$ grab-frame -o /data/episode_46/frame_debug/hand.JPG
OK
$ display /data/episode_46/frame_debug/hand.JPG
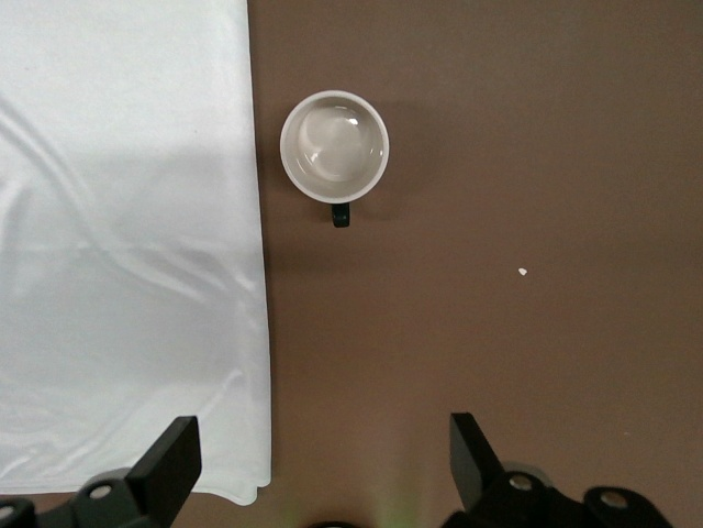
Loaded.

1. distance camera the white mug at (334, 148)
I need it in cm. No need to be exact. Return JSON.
{"estimate_cm": 45}
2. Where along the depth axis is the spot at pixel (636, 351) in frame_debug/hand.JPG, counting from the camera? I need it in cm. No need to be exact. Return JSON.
{"estimate_cm": 53}
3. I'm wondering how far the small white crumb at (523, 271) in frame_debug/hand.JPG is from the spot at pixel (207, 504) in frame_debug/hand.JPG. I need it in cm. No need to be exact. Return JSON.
{"estimate_cm": 56}
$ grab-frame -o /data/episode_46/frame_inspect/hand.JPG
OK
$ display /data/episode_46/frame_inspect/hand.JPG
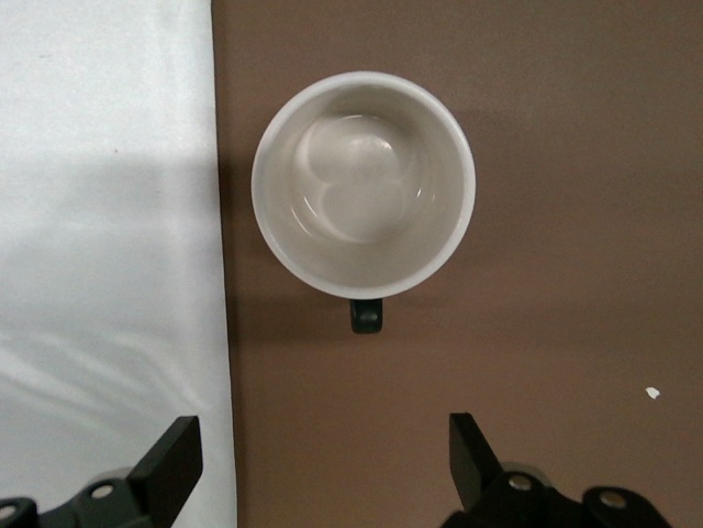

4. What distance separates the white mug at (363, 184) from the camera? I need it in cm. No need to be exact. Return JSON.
{"estimate_cm": 26}
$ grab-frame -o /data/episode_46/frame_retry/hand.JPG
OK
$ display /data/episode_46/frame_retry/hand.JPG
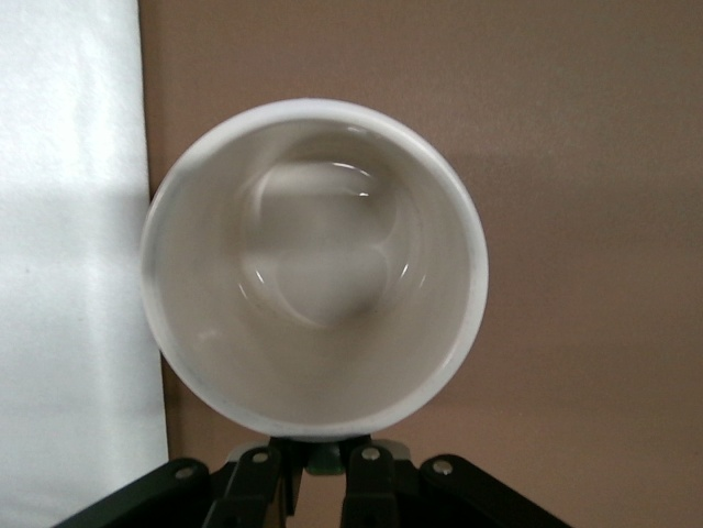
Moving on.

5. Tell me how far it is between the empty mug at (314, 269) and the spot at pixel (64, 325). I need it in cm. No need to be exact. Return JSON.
{"estimate_cm": 13}
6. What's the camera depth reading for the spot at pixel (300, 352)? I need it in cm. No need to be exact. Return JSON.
{"estimate_cm": 18}
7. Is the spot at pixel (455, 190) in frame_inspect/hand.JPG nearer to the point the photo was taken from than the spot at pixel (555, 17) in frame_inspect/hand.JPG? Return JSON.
{"estimate": true}
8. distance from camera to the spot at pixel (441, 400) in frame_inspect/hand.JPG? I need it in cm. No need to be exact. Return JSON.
{"estimate_cm": 31}
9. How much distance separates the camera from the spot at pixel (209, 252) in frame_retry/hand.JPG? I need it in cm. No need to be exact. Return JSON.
{"estimate_cm": 16}
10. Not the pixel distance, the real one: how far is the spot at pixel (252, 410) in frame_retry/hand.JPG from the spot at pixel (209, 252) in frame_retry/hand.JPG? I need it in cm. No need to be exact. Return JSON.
{"estimate_cm": 6}
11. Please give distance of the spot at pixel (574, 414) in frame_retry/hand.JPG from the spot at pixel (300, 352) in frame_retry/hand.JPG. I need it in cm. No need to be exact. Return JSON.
{"estimate_cm": 15}
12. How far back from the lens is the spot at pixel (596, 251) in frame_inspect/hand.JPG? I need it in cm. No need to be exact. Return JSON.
{"estimate_cm": 27}
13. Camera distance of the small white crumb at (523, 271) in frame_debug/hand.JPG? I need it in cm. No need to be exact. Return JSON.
{"estimate_cm": 50}
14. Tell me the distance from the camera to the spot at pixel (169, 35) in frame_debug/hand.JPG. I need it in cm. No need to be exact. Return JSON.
{"estimate_cm": 41}
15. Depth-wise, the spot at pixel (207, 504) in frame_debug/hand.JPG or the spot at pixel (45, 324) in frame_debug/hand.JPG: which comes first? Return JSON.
{"estimate": "spot at pixel (45, 324) in frame_debug/hand.JPG"}
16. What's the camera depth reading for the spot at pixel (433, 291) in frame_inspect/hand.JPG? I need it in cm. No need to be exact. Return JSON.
{"estimate_cm": 28}
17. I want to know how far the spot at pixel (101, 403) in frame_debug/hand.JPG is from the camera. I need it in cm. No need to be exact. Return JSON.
{"estimate_cm": 56}
